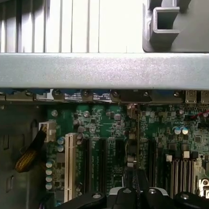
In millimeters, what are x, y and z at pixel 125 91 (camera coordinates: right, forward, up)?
(14, 125, 9)

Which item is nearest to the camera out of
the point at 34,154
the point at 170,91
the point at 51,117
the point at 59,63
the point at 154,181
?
the point at 59,63

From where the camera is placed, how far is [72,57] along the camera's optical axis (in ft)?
0.28

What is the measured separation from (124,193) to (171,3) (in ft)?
0.80

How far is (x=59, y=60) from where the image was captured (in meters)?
0.09

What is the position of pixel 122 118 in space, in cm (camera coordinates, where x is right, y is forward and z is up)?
(2.3, 23.5, -1.9)

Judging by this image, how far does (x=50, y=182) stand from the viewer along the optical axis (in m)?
0.24

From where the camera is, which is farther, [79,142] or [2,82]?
[79,142]

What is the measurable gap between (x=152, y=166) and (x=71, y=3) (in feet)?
0.81

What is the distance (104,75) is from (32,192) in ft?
0.67

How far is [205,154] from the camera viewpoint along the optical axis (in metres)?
0.22

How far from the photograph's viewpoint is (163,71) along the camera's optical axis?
81 mm

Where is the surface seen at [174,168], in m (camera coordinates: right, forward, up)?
(0.086, 0.218, -0.078)

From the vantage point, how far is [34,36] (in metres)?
0.27

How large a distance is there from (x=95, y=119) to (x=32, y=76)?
0.509ft

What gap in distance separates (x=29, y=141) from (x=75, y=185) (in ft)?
0.27

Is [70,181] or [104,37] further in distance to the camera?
[104,37]

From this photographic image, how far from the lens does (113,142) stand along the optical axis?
236mm

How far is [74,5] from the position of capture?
265mm

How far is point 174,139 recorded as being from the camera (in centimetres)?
22.5

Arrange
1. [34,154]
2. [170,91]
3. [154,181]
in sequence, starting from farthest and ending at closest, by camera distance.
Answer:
[154,181], [34,154], [170,91]

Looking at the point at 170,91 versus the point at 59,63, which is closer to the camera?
the point at 59,63
